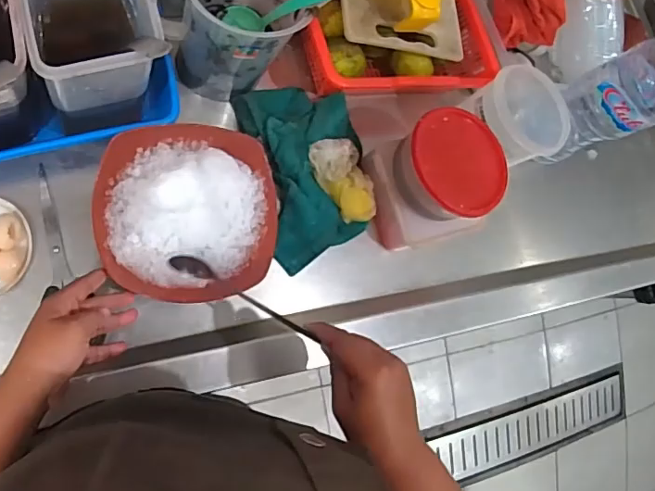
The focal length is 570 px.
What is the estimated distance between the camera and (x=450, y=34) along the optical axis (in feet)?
2.064

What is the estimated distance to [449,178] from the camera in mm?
546

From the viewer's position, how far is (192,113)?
0.634 m

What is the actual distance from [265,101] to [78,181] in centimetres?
21.3

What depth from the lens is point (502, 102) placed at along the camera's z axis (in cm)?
56.7

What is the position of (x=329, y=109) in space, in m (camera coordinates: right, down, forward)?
(0.007, -0.152, 0.633)

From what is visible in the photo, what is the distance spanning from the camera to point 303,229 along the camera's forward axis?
1.949 ft

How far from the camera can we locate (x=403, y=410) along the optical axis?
43.1 centimetres

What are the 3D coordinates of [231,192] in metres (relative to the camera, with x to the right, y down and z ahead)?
(-0.089, -0.051, 0.540)

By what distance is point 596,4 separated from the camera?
0.649 metres

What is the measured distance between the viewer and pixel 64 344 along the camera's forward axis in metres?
0.376

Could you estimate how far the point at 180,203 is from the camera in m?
0.496

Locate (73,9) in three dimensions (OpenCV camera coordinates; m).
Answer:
(-0.257, -0.273, 0.549)
